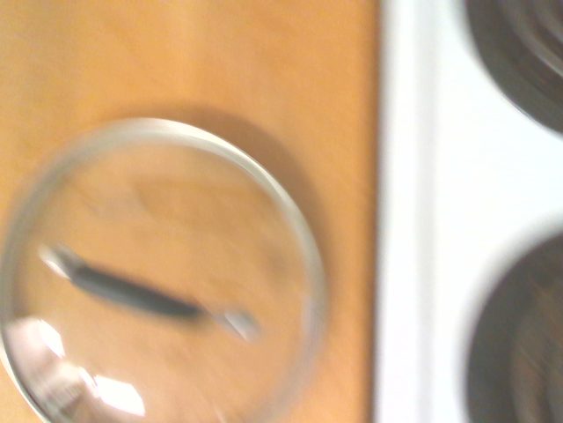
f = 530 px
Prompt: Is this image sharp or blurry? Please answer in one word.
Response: Blurry

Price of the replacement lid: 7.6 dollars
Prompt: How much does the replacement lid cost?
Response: The replacement lid costs 7.6 dollars.

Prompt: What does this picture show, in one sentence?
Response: It shows a clear glass lid lying on a wooden-looking counter beside a white stove with coil burners.

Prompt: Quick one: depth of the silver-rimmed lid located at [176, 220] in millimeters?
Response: 271

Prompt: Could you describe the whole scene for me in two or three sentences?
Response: A round glass lid with a silver rim and a dark handle rests on a wood-toned countertop. To the right is a white stovetop with parts of two dark coil burners in view. The whole picture is blurry.

